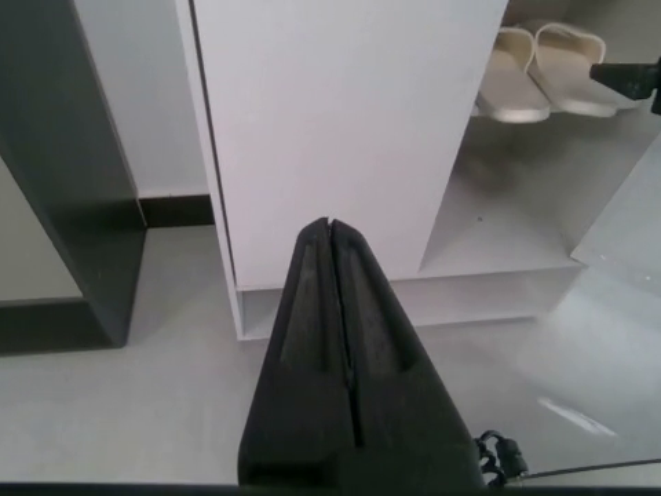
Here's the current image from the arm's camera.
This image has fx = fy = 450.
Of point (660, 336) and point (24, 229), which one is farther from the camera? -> Farther: point (660, 336)
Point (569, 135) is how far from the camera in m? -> It's roughly 0.551 m from the lens.
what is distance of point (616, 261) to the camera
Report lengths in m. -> Point (616, 261) sits about 0.521 m away.
